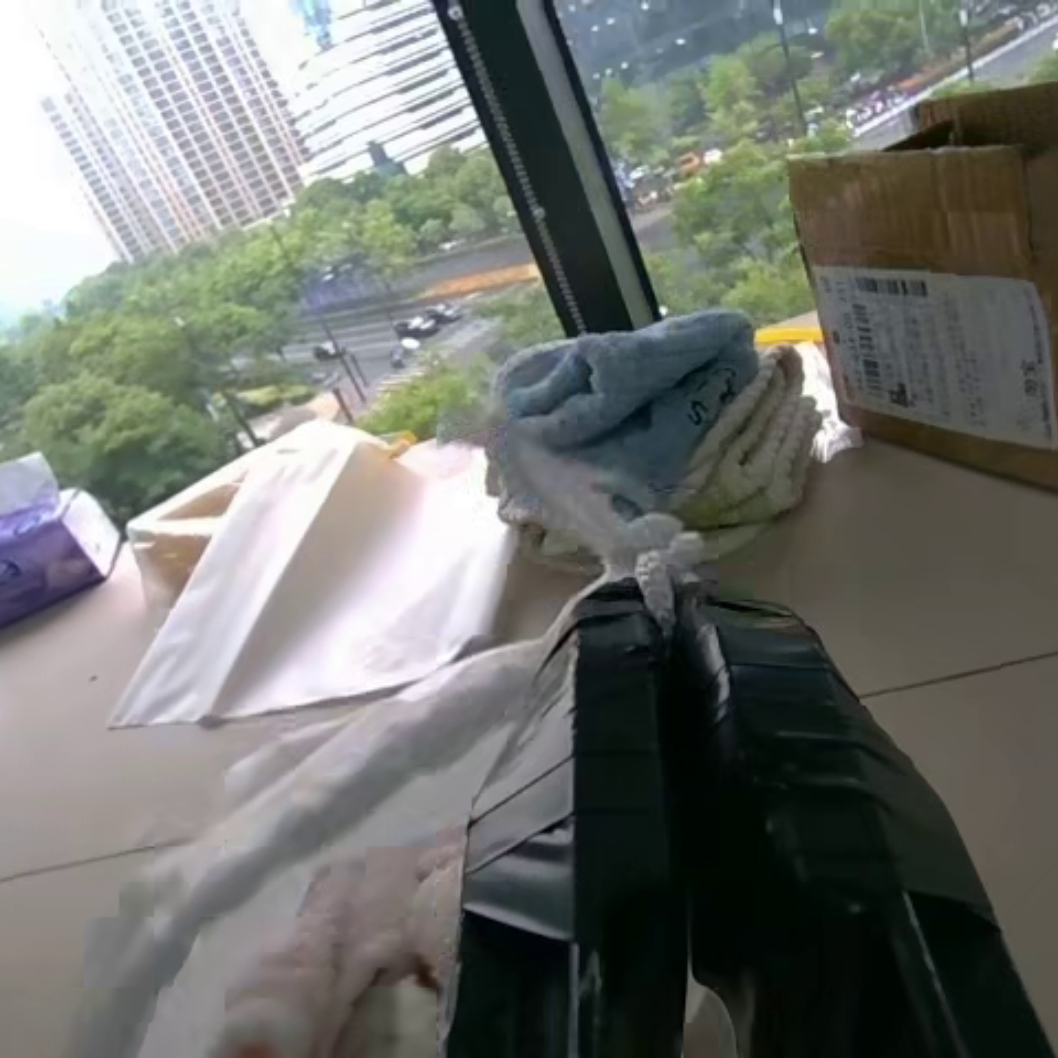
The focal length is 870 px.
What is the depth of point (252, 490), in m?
0.540
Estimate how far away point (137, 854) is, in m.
0.360
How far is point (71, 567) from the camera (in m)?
0.668
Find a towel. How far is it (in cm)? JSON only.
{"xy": [746, 472], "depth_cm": 38.6}
